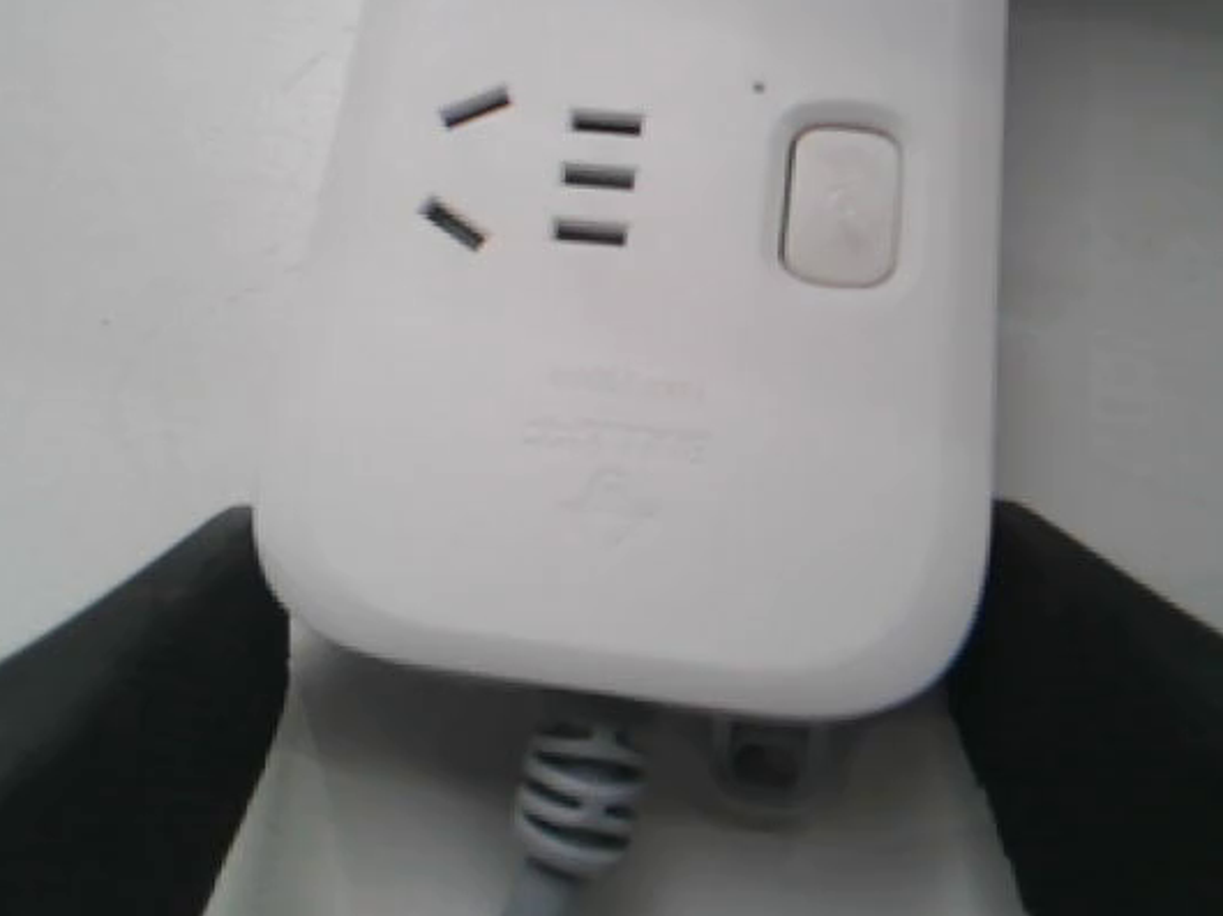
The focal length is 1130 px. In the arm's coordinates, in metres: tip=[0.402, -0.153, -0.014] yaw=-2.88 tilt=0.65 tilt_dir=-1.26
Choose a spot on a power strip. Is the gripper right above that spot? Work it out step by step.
Power strip: pixel (640, 384)
Going straight down, the gripper lands at: (627, 632)
Gap right in the image: about 0.003 m
Gap up in the image: about 0.021 m
Image right, in the arm's axes = (cos(yaw), sin(yaw)) = (cos(-2.88), sin(-2.88)) = (-0.966, -0.259)
Image up, in the arm's axes = (-sin(yaw), cos(yaw)) = (0.259, -0.966)
Move = gap right * image right + gap up * image up = 0.003 * (-0.966, -0.259) + 0.021 * (0.259, -0.966) = (0.003, -0.021) m
Goal = tip + move = (0.402, -0.153) + (0.003, -0.021) = (0.405, -0.174) m
Length of the move = sqrt(0.003^2 + (-0.021)^2) = 0.021 m
Lined up (within 0.02 m)? 0.021 >= 0.02, so no
